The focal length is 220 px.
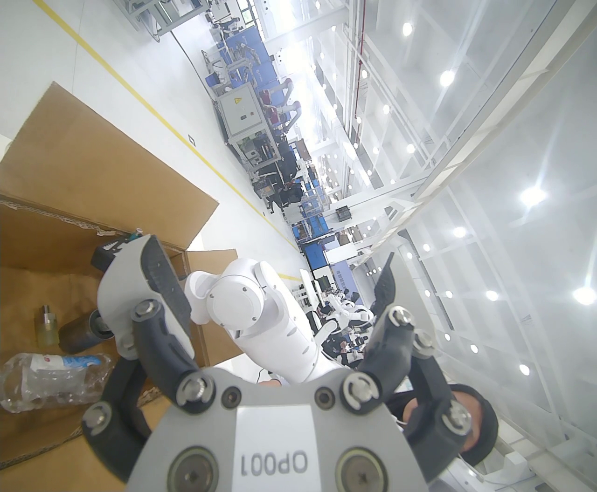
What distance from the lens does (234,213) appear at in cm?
327.7

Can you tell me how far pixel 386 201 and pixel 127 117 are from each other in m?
7.25

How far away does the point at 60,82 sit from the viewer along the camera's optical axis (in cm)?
114.5

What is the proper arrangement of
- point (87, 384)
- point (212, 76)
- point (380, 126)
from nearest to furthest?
point (87, 384), point (212, 76), point (380, 126)

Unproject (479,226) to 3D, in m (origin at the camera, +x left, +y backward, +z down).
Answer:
(-5.047, -5.527, -0.411)

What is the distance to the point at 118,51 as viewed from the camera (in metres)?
1.79

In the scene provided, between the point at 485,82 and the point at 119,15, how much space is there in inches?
218.91

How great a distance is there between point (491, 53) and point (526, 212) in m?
3.08

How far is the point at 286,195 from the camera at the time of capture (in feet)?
20.63

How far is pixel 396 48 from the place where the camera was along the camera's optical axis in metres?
5.31

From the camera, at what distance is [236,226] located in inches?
124.23

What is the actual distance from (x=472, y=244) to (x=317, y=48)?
25.215 ft

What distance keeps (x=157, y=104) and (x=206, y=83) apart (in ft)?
9.10

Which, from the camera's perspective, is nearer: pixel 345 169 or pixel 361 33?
pixel 361 33

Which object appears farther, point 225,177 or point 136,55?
point 225,177

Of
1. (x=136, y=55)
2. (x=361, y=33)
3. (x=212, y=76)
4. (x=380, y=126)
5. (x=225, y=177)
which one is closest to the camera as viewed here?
(x=136, y=55)

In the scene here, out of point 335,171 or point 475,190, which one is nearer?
point 475,190

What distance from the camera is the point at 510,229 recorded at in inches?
185.30

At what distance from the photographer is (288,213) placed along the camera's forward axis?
743.6 cm

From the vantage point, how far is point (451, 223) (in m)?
6.41

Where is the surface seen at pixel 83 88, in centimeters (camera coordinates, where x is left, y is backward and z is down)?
(128.3, -131.0, -98.5)

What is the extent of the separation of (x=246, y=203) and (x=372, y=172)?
593.3 cm

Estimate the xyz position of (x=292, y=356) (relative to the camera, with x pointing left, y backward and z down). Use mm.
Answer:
(-15, -365, 189)
